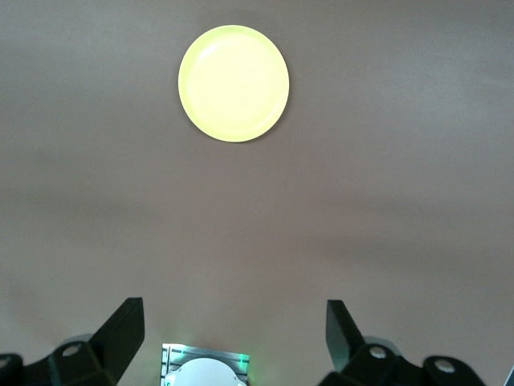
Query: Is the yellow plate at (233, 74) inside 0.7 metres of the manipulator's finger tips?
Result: Yes
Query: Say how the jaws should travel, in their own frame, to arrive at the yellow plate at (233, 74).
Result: Left: 0.029 metres, up: 0.219 metres, forward: 0.390 metres
